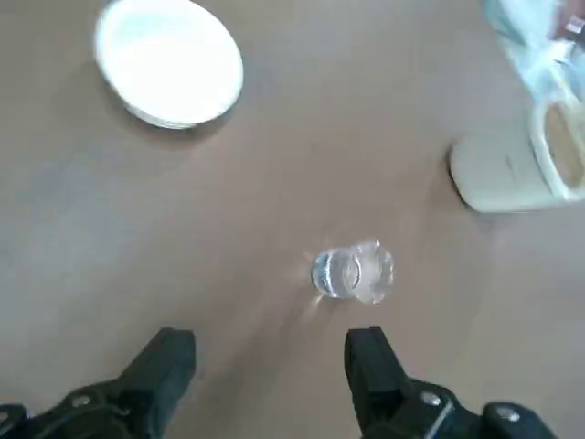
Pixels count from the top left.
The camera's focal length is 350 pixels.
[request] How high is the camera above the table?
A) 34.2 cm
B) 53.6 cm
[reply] A
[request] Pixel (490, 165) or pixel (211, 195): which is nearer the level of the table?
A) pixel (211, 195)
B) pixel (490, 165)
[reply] A
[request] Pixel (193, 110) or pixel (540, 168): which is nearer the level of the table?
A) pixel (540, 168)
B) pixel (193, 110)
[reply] B
